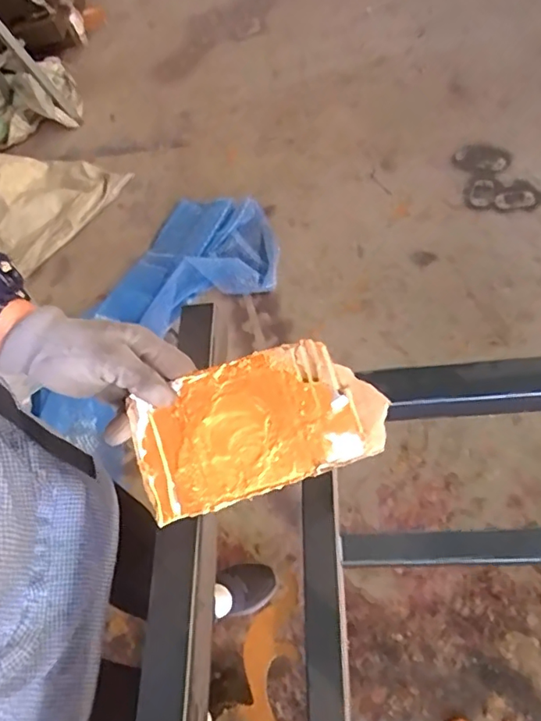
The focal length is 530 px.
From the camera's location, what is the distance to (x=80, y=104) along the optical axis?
2.426 m

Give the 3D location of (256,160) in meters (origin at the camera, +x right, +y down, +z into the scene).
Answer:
(-0.055, -0.775, 2.053)

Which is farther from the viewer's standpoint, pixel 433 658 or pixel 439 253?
pixel 439 253

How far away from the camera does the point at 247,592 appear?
3.672 feet

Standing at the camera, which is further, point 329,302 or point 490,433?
point 329,302

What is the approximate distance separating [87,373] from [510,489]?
1.080 meters

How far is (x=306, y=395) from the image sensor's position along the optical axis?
42.8 cm

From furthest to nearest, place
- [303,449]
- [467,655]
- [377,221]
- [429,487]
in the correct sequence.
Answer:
[377,221] > [429,487] > [467,655] > [303,449]

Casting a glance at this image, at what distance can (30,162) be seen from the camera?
220.6cm

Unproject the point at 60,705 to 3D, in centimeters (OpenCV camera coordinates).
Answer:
(-21.4, 35.2, 54.0)

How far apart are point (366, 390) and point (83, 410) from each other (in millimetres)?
1118

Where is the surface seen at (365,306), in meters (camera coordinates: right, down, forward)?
(0.279, -0.159, 1.556)

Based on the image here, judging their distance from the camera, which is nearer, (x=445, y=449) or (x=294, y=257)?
(x=445, y=449)

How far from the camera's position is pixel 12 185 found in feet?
6.878

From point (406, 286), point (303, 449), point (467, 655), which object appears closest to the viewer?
point (303, 449)

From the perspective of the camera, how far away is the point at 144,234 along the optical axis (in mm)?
1884

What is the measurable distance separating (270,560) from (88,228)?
136.0 cm

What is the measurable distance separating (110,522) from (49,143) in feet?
7.374

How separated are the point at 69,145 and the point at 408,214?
1.607 meters

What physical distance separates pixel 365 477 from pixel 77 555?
805 millimetres

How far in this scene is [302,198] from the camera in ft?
6.074

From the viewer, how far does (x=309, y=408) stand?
42.6 centimetres

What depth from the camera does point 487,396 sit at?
1.602ft
